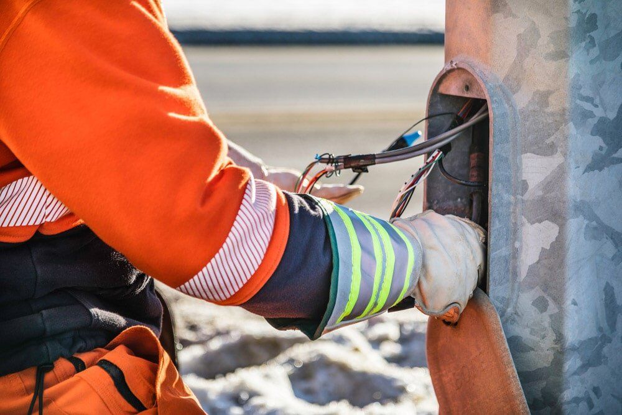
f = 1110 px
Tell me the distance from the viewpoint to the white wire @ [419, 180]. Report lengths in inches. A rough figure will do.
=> Estimated at 53 inches.
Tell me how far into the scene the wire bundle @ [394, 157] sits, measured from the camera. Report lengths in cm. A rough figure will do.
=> 135 centimeters.
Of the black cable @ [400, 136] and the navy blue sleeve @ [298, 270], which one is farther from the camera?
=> Farther: the black cable
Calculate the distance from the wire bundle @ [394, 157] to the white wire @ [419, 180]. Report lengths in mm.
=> Just about 41 millimeters.
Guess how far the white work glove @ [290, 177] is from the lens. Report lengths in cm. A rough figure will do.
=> The camera is 154 centimeters from the white work glove @ [290, 177].
